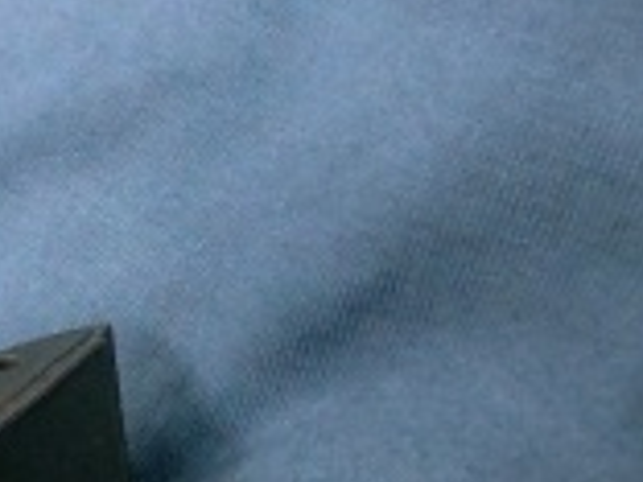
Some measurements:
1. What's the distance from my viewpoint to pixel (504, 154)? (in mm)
90
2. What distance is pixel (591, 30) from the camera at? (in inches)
3.7
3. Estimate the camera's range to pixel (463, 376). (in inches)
3.3
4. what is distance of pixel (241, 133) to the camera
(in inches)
4.3
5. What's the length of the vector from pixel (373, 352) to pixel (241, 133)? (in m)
0.033
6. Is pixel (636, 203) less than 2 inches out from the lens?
No
